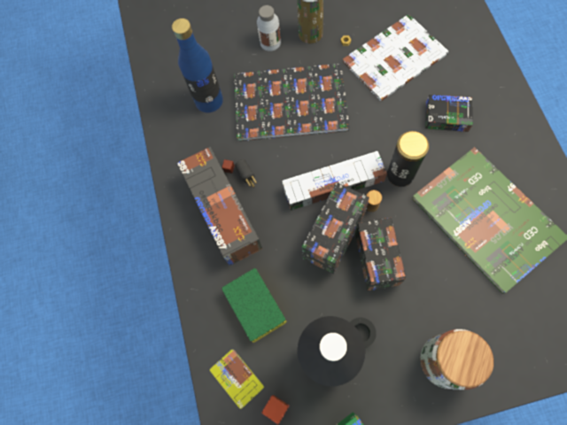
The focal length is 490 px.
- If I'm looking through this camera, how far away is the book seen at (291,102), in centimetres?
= 101
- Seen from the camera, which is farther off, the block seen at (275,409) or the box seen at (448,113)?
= box
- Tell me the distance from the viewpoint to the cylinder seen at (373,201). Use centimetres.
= 89
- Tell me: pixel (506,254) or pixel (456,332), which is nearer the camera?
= pixel (456,332)
